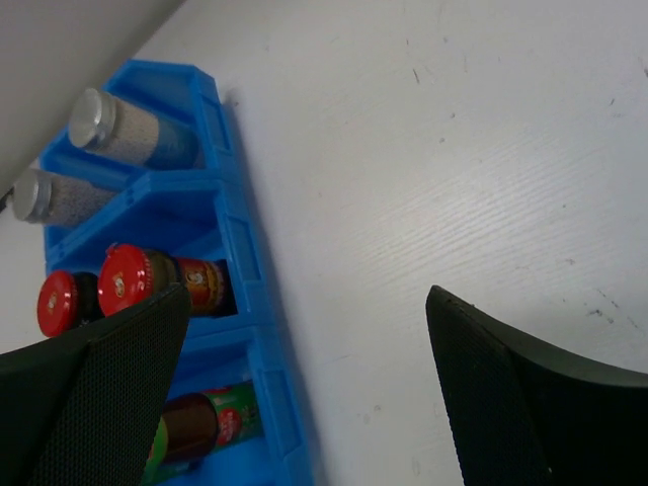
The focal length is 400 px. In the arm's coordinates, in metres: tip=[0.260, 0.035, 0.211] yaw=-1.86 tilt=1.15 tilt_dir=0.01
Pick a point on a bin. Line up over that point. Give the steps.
Bin: pixel (243, 253)
Where the gripper would land: (453, 307)
Gap right in the picture: about -0.187 m
Gap up in the picture: about 0.052 m
Picture right, in the arm's axes = (cos(yaw), sin(yaw)) = (cos(-1.86), sin(-1.86)) = (-0.285, -0.958)
Picture up, in the arm's axes = (-sin(yaw), cos(yaw)) = (0.958, -0.285)
Move = gap right * picture right + gap up * picture up = -0.187 * (-0.285, -0.958) + 0.052 * (0.958, -0.285) = (0.103, 0.164) m
New position = tip + move = (0.260, 0.035) + (0.103, 0.164) = (0.363, 0.199) m
Distance to move = sqrt(0.103^2 + 0.164^2) = 0.194 m
Lined up already (within 0.02 m)? 0.194 >= 0.02, so no
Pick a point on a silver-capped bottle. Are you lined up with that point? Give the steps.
Silver-capped bottle: pixel (128, 130)
Where the gripper would land: (453, 307)
Gap right in the picture: about -0.259 m
Gap up in the picture: about 0.163 m
Picture right, in the arm's axes = (cos(yaw), sin(yaw)) = (cos(-1.86), sin(-1.86)) = (-0.285, -0.958)
Picture up, in the arm's axes = (-sin(yaw), cos(yaw)) = (0.958, -0.285)
Move = gap right * picture right + gap up * picture up = -0.259 * (-0.285, -0.958) + 0.163 * (0.958, -0.285) = (0.230, 0.202) m
New position = tip + move = (0.260, 0.035) + (0.230, 0.202) = (0.490, 0.237) m
Distance to move = sqrt(0.230^2 + 0.202^2) = 0.306 m
Lined up (within 0.02 m)? 0.306 >= 0.02, so no
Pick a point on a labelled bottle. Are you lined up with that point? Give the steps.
Labelled bottle: pixel (208, 424)
Where the gripper would land: (453, 307)
Gap right in the picture: about -0.170 m
Gap up in the picture: about -0.094 m
Picture right, in the arm's axes = (cos(yaw), sin(yaw)) = (cos(-1.86), sin(-1.86)) = (-0.285, -0.958)
Picture up, in the arm's axes = (-sin(yaw), cos(yaw)) = (0.958, -0.285)
Move = gap right * picture right + gap up * picture up = -0.170 * (-0.285, -0.958) + (-0.094) * (0.958, -0.285) = (-0.042, 0.190) m
New position = tip + move = (0.260, 0.035) + (-0.042, 0.190) = (0.218, 0.225) m
Distance to move = sqrt((-0.042)^2 + 0.190^2) = 0.195 m
Lined up (within 0.02 m)? 0.195 >= 0.02, so no
